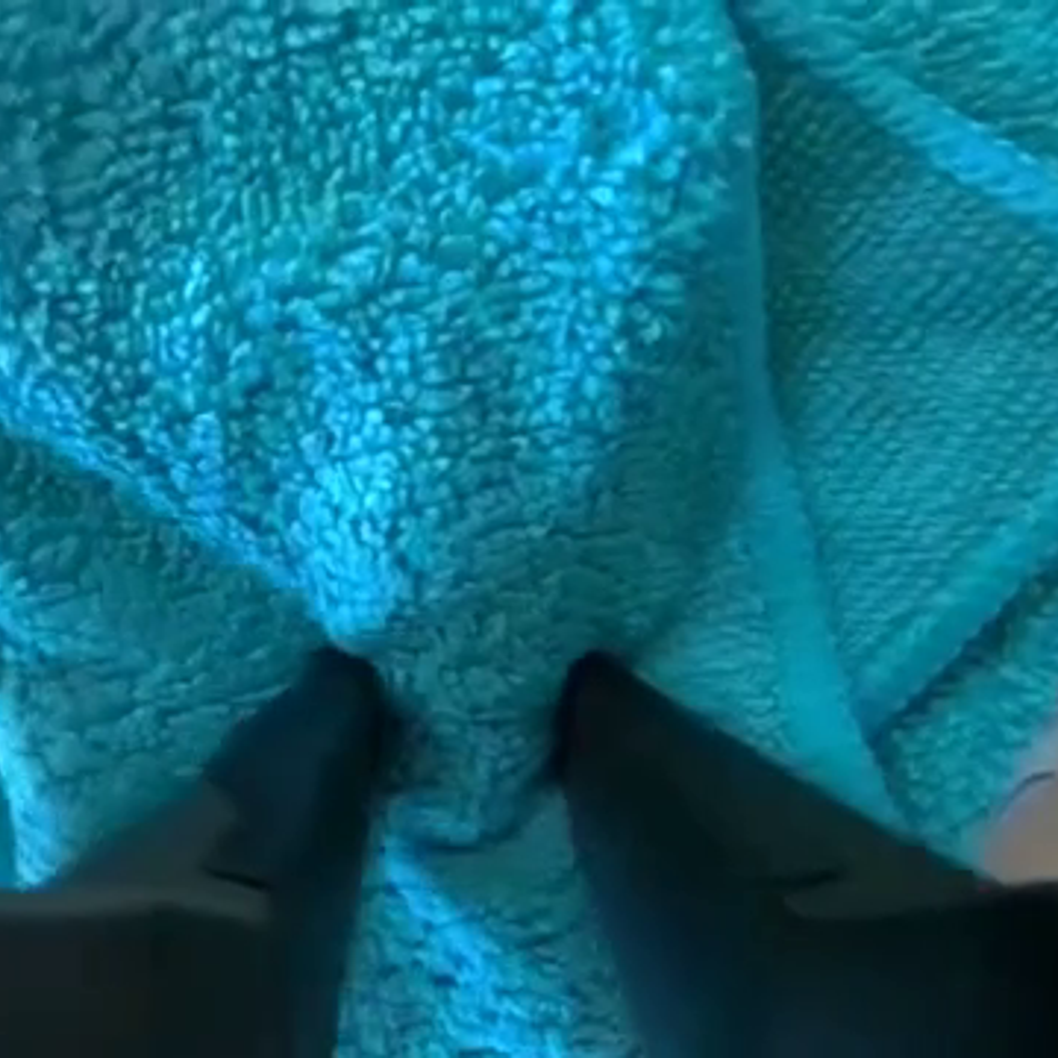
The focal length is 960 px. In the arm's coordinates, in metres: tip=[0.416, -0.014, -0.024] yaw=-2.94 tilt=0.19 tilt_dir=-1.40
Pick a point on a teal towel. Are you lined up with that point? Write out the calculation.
Teal towel: pixel (474, 339)
Going straight down, the gripper lands at: (479, 704)
Offset right in the picture: about -0.002 m
Offset up in the picture: about 0.040 m
Picture right, in the arm's axes = (cos(yaw), sin(yaw)) = (cos(-2.94), sin(-2.94)) = (-0.980, -0.200)
Picture up, in the arm's axes = (-sin(yaw), cos(yaw)) = (0.200, -0.980)
Move = offset right * picture right + offset up * picture up = -0.002 * (-0.980, -0.200) + 0.040 * (0.200, -0.980) = (0.010, -0.039) m
Target = tip + move = (0.416, -0.014) + (0.010, -0.039) = (0.426, -0.053) m
Length of the move = sqrt(0.010^2 + (-0.039)^2) = 0.040 m
Lined up (within 0.02 m)? 0.040 >= 0.02, so no
